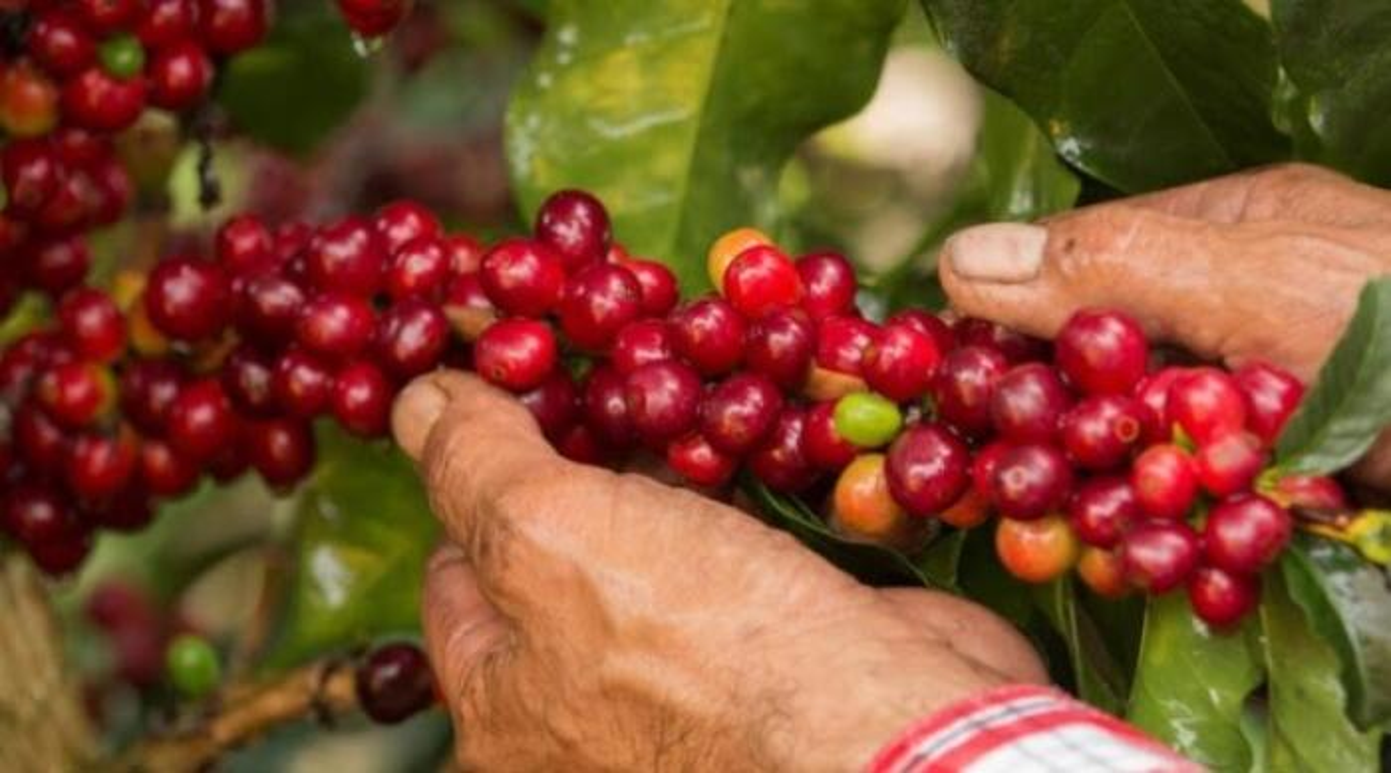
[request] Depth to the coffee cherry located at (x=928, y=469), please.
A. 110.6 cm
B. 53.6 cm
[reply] B. 53.6 cm
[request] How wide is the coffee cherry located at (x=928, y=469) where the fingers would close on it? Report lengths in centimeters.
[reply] 1.5 cm
